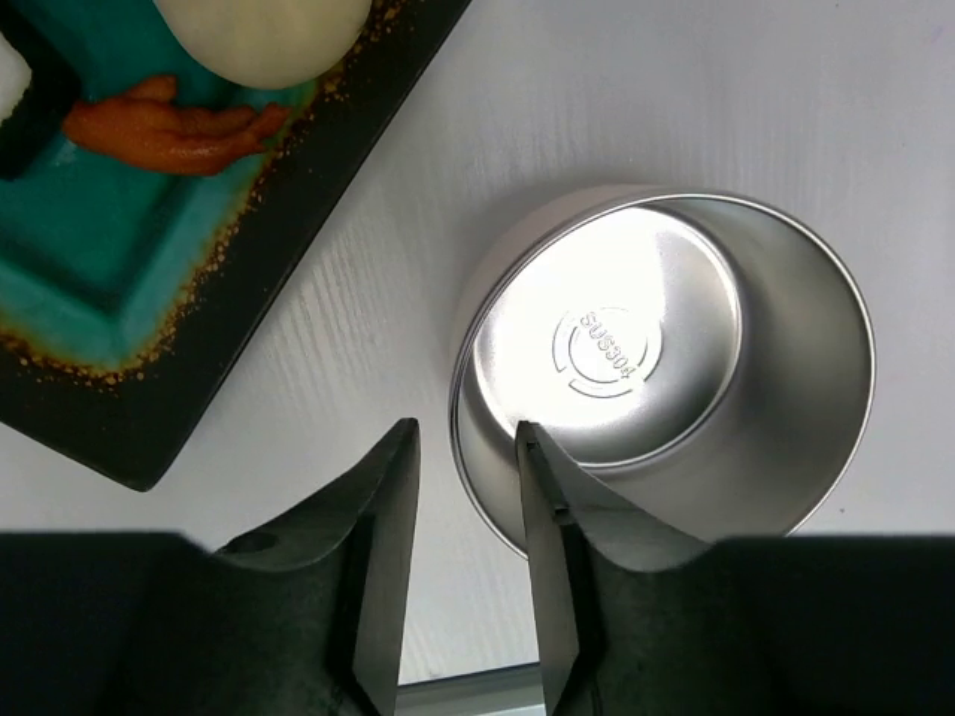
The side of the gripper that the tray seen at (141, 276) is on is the left.
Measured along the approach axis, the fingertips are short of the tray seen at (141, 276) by 2.3 in.
